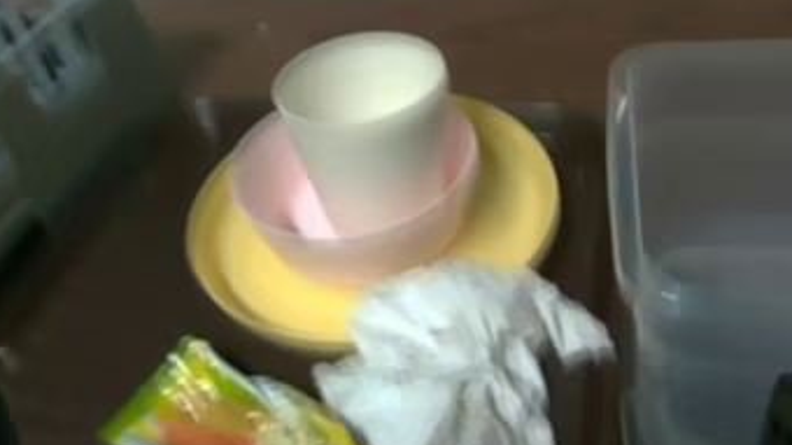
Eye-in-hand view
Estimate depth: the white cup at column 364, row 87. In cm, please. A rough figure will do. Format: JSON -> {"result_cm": 36}
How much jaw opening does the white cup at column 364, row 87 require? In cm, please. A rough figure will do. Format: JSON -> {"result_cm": 7}
